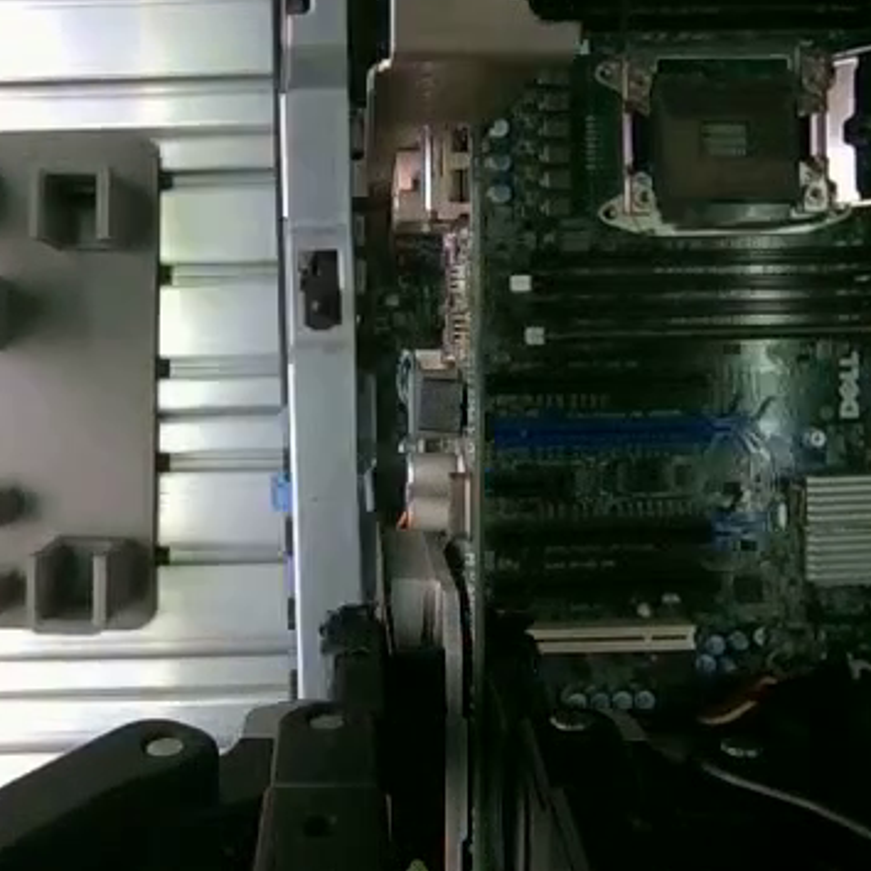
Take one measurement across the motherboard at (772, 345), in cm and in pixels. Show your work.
Real span ≈ 25.8 cm
Edge pixels: (736, 36), (811, 666)
Span in pixels = sqrt((811 - 736)^2 + (666 - 36)^2) = 634 px
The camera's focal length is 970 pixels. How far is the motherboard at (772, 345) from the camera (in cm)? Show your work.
Depth = focal length * real span / span in pixels = 970 * 25.8 / 634 = 39.5 cm
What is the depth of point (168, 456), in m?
0.411
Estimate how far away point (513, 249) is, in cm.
38.9
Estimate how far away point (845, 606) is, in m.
0.392
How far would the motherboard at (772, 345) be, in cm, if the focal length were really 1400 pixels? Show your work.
Depth = focal length * real span / span in pixels = 1400 * 25.8 / 634 = 57.0 cm
